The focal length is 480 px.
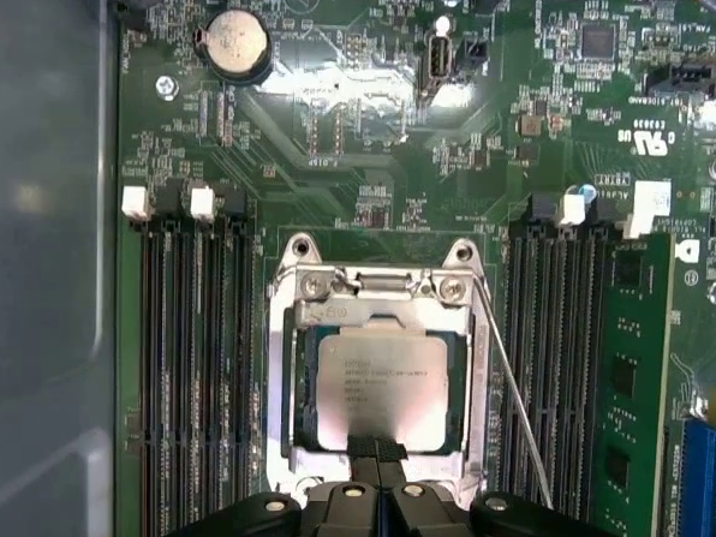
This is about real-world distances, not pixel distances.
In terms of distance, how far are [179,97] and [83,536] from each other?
0.152m

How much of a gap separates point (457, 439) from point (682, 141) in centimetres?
13.2

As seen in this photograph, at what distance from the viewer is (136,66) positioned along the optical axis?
0.523ft

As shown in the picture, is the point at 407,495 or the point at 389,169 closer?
the point at 407,495

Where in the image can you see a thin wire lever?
(520,407)

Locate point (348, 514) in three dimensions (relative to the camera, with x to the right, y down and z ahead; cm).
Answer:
(-0.2, 5.5, 10.4)

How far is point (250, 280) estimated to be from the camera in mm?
162

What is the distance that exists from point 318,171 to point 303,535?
0.362 ft

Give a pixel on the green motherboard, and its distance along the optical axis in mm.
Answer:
[359,162], 164 mm

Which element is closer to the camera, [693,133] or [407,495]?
[407,495]

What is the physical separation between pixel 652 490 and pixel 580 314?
57 millimetres

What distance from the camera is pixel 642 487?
143 mm

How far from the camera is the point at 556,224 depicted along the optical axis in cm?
15.5

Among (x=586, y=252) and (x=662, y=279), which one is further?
(x=586, y=252)

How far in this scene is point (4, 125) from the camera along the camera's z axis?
0.109 metres

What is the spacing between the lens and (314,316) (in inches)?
6.27

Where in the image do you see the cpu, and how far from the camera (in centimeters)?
(381, 385), 15.9 centimeters

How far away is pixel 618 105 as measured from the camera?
0.168 metres

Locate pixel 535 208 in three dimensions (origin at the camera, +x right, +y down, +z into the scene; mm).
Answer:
(55, -19, 149)

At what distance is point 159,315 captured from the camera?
160 mm
